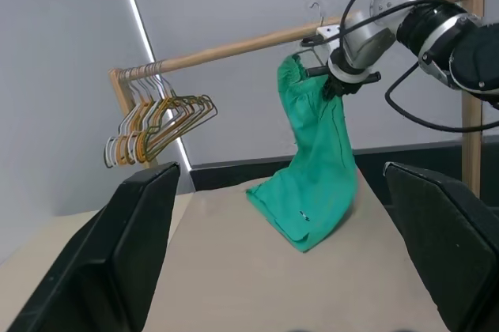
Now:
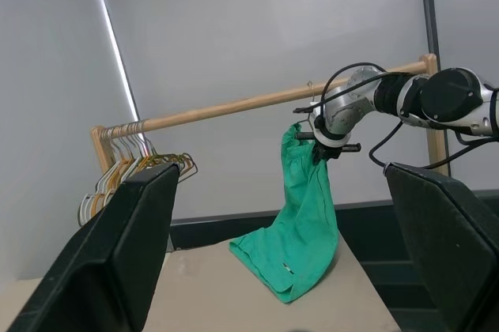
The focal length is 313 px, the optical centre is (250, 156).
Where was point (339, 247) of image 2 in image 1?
[360, 191]
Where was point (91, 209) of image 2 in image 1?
[115, 150]
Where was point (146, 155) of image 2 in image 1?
[166, 97]
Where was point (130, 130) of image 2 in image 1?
[148, 72]
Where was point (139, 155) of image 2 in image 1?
[159, 97]
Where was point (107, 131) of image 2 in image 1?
[125, 73]
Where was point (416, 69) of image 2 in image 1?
out of view
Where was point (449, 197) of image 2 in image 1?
on the gripper
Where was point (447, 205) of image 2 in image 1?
on the gripper
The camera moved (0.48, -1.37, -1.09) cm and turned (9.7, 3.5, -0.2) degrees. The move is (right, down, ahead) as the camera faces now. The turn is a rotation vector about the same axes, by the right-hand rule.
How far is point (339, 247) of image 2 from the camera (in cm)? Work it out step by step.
Same point in image 1: (360, 191)
Lens distortion: small
Corrected for the turn = (360, 191) rotated by (-9.7, -3.5, 0.2) degrees = (342, 245)
Disparity in x = 342 - 339 = 3 px, too small to triangulate
Depth ≈ 57.5 cm
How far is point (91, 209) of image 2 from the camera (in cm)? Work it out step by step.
Same point in image 1: (115, 150)
Lens distortion: small
Corrected for the turn = (115, 150) rotated by (-9.7, -3.5, 0.2) degrees = (90, 203)
Disparity in y = 203 - 209 = -6 px, too small to triangulate
Depth ≈ 64.1 cm
